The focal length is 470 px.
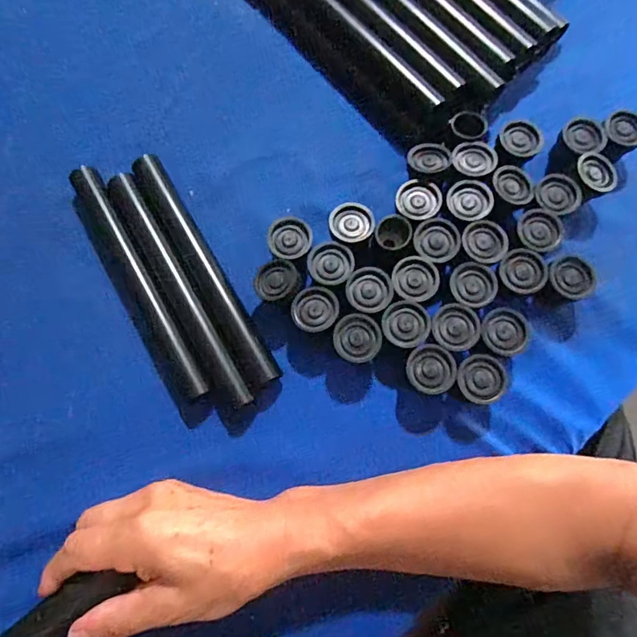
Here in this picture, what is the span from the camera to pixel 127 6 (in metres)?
0.449

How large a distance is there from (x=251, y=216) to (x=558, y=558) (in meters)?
0.331

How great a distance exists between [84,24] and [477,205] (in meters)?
0.410

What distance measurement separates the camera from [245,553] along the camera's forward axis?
0.889 ft

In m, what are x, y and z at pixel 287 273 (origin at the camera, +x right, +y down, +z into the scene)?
(-0.024, -0.035, 0.355)

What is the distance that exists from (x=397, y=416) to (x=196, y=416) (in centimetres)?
15.6

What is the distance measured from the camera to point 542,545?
27.6 centimetres

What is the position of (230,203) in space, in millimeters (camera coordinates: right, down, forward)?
(-77, -102, 408)

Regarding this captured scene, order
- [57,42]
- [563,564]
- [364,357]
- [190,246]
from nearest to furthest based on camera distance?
[563,564] → [364,357] → [190,246] → [57,42]

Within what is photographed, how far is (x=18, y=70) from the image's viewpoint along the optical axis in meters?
0.432

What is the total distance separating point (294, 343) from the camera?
1.207ft

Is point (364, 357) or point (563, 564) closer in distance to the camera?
point (563, 564)

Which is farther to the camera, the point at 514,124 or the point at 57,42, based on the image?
the point at 57,42

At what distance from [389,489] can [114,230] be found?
0.291 m

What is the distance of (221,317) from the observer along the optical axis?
36.5 cm

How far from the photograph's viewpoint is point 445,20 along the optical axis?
1.323 ft

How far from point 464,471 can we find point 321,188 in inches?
10.25

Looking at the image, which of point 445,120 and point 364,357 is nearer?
point 364,357

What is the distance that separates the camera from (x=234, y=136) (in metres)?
0.428

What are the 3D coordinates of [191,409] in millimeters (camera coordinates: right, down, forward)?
(-98, 70, 358)

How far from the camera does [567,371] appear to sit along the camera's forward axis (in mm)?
370

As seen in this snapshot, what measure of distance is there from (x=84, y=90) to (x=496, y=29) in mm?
373

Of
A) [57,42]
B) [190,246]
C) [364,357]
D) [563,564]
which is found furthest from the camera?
[57,42]
